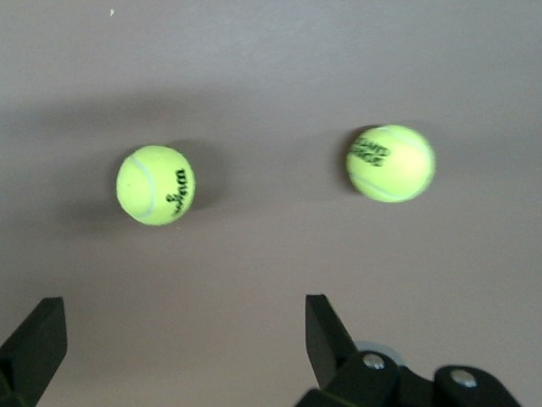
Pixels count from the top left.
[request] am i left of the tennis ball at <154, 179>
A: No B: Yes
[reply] A
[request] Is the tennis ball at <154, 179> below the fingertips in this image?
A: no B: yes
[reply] A
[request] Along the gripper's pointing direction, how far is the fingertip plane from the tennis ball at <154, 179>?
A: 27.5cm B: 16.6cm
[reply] B
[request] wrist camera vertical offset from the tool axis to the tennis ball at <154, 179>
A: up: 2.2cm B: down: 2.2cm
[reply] A
